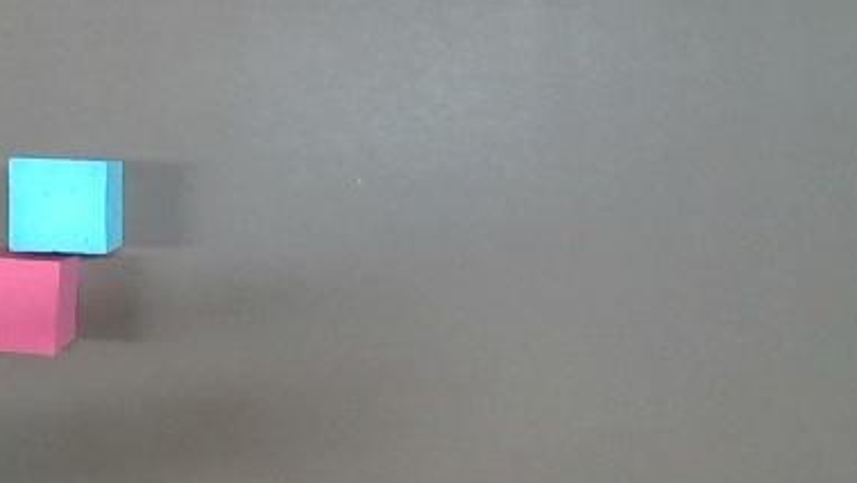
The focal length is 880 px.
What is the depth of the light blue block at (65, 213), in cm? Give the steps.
Real size ≈ 5.8 cm
Edges: (65, 159), (65, 252)
Size in pixels = 252 − 159 = 93 px
Distance = focal length × real size / size in pixels = 880 × 5.8 / 93 = 54.9 cm
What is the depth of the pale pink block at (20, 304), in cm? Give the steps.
Real size ≈ 6.2 cm
Edges: (17, 353), (24, 255)
Size in pixels = √((24 − 17)² + (353 − 255)²) = 98 px
Distance = focal length × real size / size in pixels = 880 × 6.2 / 98 = 55.7 cm
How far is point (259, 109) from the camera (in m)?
0.600
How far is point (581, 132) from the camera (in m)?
0.605
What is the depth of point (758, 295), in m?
0.618
